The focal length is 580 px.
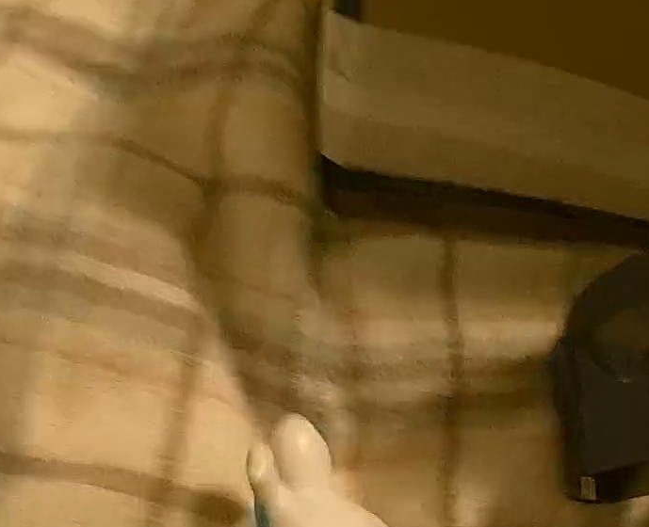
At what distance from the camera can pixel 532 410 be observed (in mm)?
152

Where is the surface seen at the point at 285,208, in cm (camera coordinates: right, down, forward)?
(-1.1, -1.6, 17.1)

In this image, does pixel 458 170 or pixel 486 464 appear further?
pixel 458 170

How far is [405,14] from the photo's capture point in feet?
0.433

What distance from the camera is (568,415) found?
0.139 metres

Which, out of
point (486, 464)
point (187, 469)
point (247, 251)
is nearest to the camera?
point (187, 469)

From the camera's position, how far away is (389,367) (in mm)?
159

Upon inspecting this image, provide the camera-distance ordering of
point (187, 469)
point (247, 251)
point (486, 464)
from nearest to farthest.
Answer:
1. point (187, 469)
2. point (486, 464)
3. point (247, 251)

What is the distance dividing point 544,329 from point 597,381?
0.035 meters

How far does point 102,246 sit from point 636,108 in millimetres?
148

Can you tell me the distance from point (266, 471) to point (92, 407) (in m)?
0.055

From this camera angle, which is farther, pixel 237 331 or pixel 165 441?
pixel 237 331

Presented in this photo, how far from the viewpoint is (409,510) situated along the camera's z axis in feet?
0.461

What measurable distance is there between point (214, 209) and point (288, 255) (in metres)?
0.029

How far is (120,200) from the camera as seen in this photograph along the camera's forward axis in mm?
157

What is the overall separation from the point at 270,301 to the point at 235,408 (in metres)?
0.032

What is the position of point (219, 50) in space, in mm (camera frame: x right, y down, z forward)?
(-37, -79, 200)

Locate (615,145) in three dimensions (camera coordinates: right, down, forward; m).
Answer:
(0.082, -0.038, 0.152)

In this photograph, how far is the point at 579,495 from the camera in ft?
0.433

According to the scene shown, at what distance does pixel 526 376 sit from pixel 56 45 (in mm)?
195

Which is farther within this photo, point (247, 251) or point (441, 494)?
point (247, 251)

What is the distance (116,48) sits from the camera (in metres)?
0.200

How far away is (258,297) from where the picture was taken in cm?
16.1
